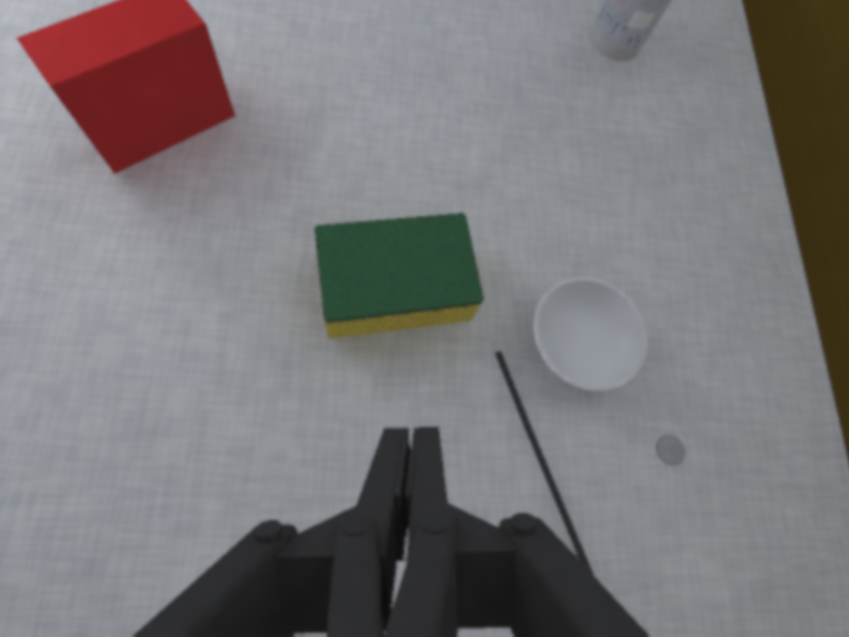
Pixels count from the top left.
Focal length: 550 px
how far ahead along the gripper direction is the surface at (34, 285)
A: 12.1 centimeters
B: 22.2 centimeters
C: 6.6 centimeters
B
Does the bowl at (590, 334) appear on the right-hand side relative to the gripper?
A: Yes
B: No
A
How far must the end effector travel sideways and vertically to aim directly at the box @ (134, 74)?
A: 18.0 centimeters to the right; 12.2 centimeters up
B: 18.0 centimeters to the left; 12.2 centimeters down
C: 18.0 centimeters to the left; 12.2 centimeters up
D: 18.0 centimeters to the right; 12.2 centimeters down
C
how much further does the gripper need to advance to be level with the box @ (134, 74)
A: 111.4 centimeters
B: 242.9 centimeters
C: 23.4 centimeters
D: 51.1 centimeters
C
Gripper fingertips — closer to the surface at (825, 493) or the coin?
A: the surface at (825, 493)
B: the coin
B
For alignment with the surface at (290, 143), what lateral step should the arm take?
A: 10.9 centimeters to the left
B: 10.9 centimeters to the right
A
How much left-right adjustment before the fingers are lined up with the sponge @ (397, 274)?
A: 2.2 centimeters to the left
B: 2.2 centimeters to the right
A
teleop check: sideways distance from claw to the surface at (34, 285)?
A: 25.5 centimeters to the left
B: 25.5 centimeters to the right
A
